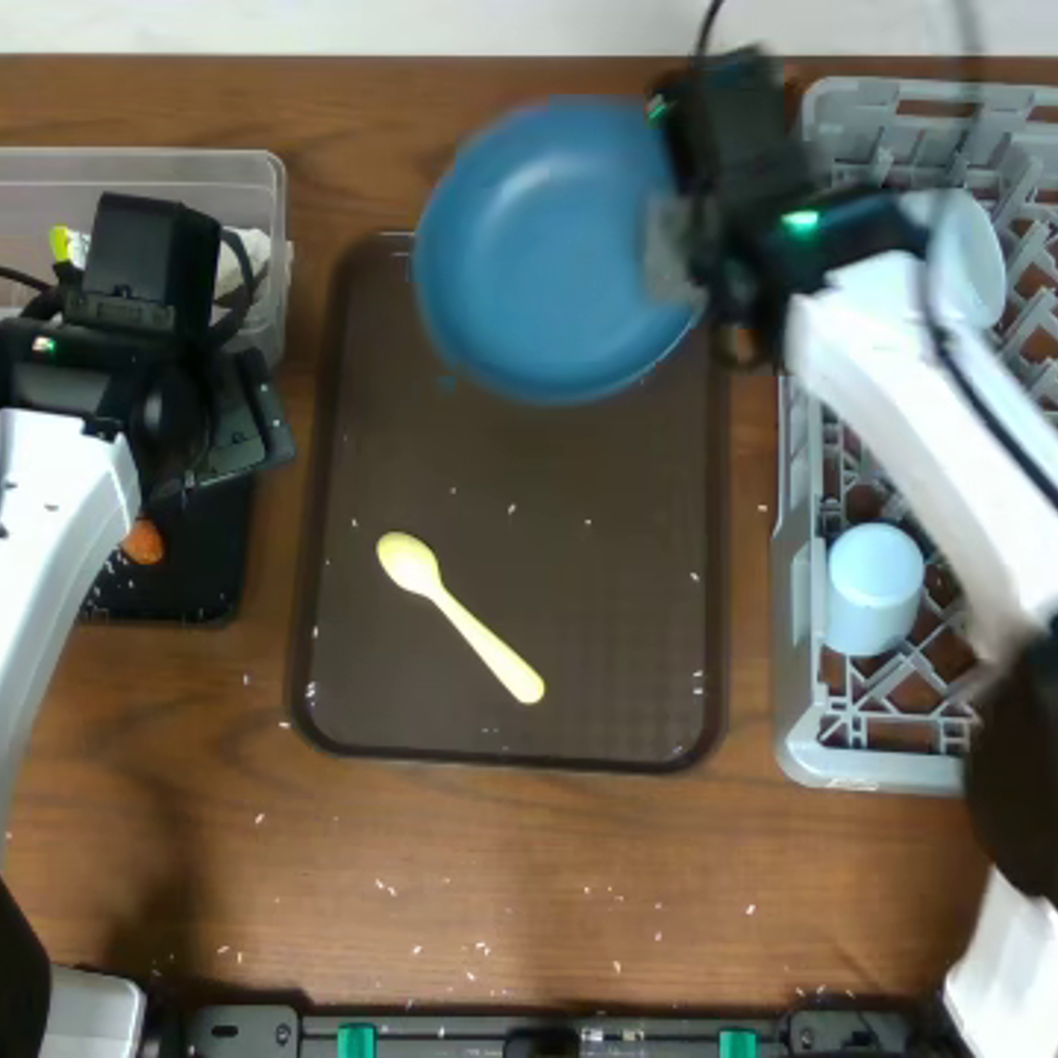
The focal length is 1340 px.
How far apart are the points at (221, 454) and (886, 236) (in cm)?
35.6
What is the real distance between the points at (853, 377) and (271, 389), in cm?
33.0
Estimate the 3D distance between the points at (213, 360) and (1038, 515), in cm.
42.7
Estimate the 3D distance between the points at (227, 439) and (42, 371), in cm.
19.3
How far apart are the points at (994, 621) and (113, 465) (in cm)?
34.1
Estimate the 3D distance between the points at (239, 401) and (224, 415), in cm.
1.1
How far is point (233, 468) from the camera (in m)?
0.726
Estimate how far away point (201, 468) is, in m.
0.725
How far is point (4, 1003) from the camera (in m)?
0.450
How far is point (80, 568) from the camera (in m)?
0.522
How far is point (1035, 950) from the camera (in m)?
0.575
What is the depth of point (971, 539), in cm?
50.7
